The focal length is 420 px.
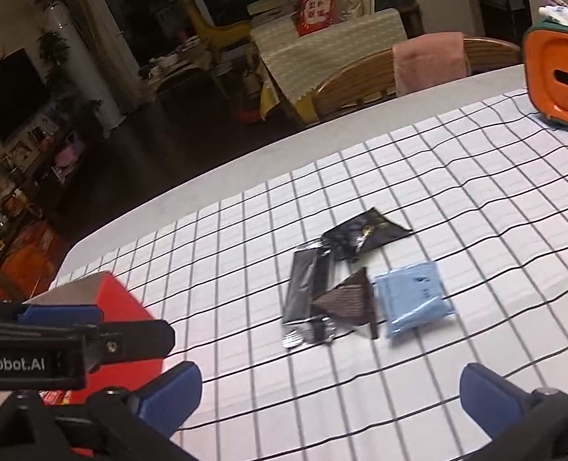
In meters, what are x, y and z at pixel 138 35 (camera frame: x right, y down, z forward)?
(-1.762, -2.330, 4.362)

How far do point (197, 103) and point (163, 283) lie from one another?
135.77 inches

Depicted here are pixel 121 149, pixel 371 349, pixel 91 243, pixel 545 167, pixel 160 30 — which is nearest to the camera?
pixel 371 349

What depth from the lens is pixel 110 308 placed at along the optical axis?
1.222 feet

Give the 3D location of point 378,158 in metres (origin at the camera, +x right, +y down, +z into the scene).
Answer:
(0.126, -0.099, 0.550)

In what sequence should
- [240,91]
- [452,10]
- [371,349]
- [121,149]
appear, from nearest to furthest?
[371,349]
[452,10]
[240,91]
[121,149]

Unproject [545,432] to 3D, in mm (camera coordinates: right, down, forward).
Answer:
(50, 38, 61)

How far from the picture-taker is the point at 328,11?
224.7cm

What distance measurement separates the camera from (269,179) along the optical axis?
0.618 m

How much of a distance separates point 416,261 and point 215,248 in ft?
0.864

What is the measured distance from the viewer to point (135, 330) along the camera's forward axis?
0.593 feet

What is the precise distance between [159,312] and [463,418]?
367mm

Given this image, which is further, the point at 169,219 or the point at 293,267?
the point at 169,219

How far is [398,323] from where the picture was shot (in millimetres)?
321

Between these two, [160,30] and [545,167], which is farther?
[160,30]

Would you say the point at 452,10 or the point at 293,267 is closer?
the point at 293,267

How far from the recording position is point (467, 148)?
49.3 cm

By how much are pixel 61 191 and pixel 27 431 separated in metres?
3.554

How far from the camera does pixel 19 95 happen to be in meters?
3.290

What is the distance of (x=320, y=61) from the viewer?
6.249ft

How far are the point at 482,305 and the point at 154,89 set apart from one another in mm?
3415

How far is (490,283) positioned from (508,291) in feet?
0.063

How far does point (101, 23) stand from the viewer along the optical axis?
13.629 ft
